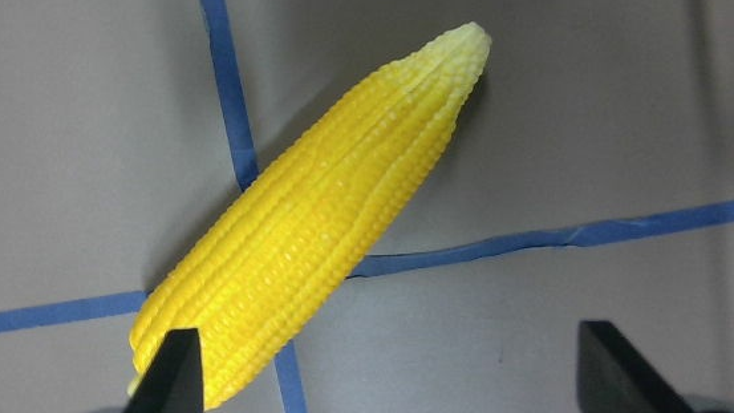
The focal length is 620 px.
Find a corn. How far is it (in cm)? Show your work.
Position in the image: (258, 275)
Edges: (270, 165), (366, 252)
Size in pixels = √((366 − 270)² + (252 − 165)²) = 130 px
Physical size ≈ 4.8 cm
Depth = focal length × physical size / size in pixels = 620 × 4.8 / 130 = 22.9 cm
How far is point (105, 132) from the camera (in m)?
0.258
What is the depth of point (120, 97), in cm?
25.5
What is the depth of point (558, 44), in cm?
25.3
